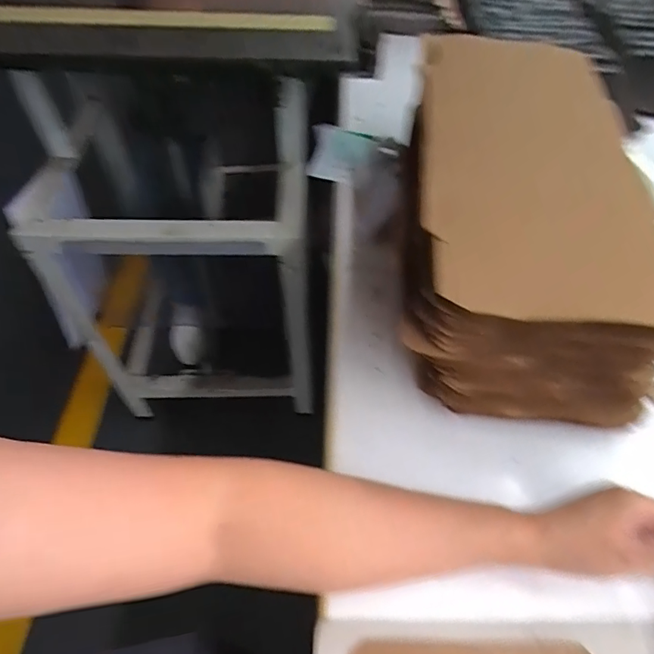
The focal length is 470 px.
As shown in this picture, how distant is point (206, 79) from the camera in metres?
0.646

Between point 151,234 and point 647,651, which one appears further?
point 151,234

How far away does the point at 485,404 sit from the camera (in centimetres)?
40.5

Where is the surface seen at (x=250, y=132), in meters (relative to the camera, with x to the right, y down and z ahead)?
(-0.150, -0.383, 0.934)

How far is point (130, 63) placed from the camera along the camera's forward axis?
594mm

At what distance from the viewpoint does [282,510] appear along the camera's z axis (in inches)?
12.85

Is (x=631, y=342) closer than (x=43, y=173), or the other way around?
(x=631, y=342)

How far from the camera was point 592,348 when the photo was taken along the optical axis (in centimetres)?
34.5

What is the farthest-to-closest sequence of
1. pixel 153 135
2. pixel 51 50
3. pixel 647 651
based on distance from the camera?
pixel 153 135, pixel 51 50, pixel 647 651

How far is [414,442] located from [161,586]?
9.94 inches

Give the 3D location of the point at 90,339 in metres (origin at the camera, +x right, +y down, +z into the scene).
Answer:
(-0.434, 0.023, 0.892)

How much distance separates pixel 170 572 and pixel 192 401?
2.665 feet

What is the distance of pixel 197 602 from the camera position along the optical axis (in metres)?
0.516

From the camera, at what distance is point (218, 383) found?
42.40 inches

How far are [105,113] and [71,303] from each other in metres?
0.358

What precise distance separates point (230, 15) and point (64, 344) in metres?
0.608

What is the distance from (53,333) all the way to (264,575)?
69.1cm

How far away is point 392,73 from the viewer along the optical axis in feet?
2.137

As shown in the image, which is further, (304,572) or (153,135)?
(153,135)

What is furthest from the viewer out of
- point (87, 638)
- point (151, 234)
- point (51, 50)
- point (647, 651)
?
point (151, 234)

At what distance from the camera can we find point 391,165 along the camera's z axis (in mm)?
575

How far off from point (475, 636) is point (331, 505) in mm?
140

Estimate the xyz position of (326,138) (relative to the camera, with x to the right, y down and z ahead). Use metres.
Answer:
(0.000, -0.257, 0.641)
